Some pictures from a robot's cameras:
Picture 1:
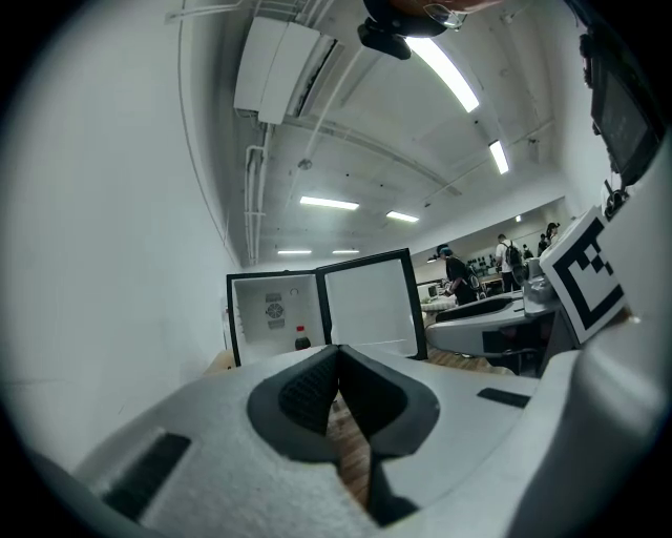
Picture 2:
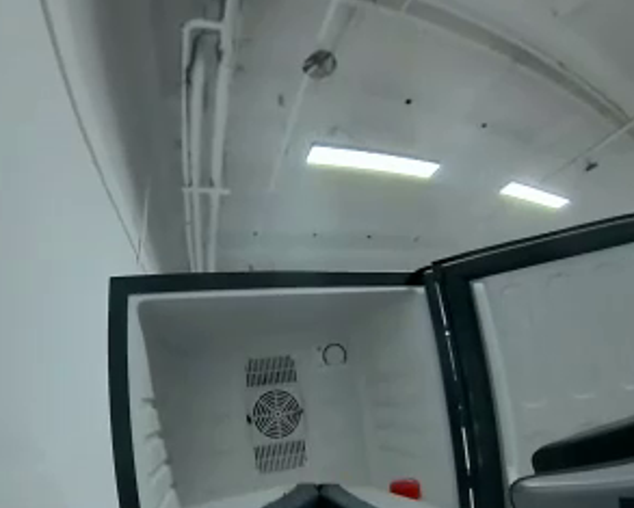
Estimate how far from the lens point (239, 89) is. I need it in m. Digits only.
2.9
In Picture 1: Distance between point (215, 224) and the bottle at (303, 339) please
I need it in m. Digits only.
2.1
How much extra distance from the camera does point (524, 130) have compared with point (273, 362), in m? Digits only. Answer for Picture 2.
3.0
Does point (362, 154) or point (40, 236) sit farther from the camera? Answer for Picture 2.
point (362, 154)
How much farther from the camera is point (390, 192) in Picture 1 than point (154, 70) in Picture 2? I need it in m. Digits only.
1.6
